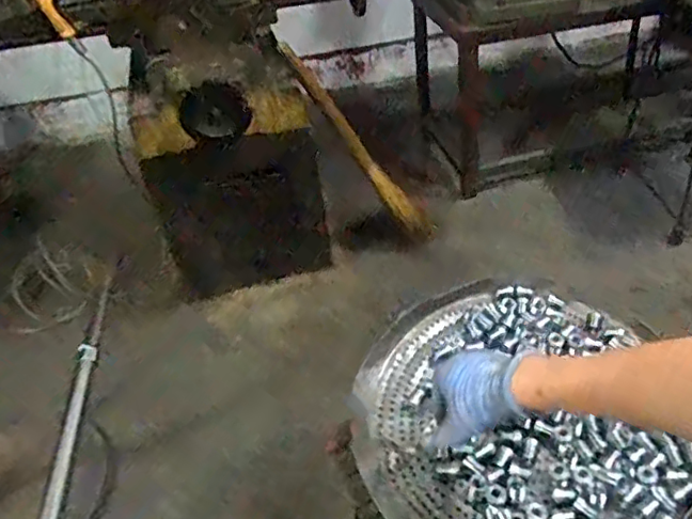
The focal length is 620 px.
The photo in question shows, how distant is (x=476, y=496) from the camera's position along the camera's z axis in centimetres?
64.9

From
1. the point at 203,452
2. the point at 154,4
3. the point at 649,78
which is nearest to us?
the point at 154,4

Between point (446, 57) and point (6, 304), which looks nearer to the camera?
point (6, 304)

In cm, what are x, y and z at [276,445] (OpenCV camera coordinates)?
(-17.1, 47.5, 169.2)

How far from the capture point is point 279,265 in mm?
2046

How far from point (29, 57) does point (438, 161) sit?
167.6 centimetres

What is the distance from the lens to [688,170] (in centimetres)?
194.6

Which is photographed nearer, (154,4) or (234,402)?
(154,4)

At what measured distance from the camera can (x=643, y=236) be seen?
195.9cm

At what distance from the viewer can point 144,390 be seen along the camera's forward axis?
5.695 ft

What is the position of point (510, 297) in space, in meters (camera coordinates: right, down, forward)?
(0.224, 0.051, 0.822)

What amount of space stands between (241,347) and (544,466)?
1271 millimetres

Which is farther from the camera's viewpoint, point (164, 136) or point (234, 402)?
point (234, 402)

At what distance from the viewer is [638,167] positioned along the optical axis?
193.7cm

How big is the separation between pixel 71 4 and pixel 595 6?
1605 millimetres

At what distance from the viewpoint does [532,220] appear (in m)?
2.014

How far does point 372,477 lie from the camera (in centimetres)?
67.1

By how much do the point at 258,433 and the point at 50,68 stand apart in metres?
1.788

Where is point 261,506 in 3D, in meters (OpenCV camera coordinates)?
(-0.197, 0.597, 1.619)

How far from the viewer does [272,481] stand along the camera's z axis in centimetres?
165.1

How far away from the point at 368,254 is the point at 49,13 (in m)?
1.072

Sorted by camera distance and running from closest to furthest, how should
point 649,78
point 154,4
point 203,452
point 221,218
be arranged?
point 154,4, point 203,452, point 221,218, point 649,78

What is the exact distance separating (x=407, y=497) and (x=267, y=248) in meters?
1.418
